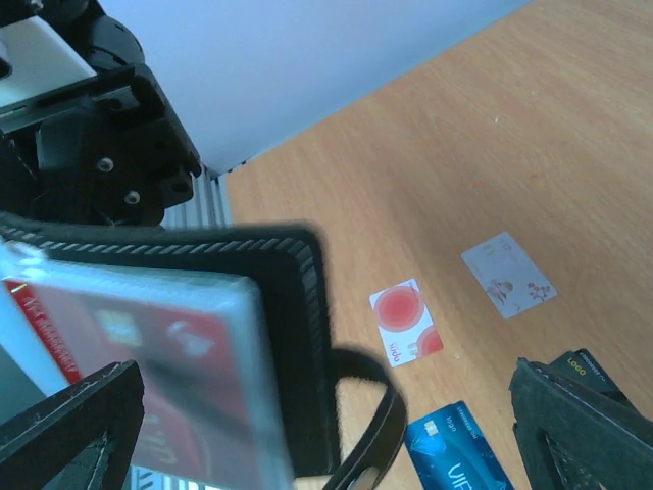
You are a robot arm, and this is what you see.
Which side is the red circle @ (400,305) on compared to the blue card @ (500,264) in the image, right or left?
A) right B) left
B) left
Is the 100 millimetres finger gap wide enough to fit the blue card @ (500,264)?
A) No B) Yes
B) Yes
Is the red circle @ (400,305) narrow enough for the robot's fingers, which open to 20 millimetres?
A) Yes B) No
B) No
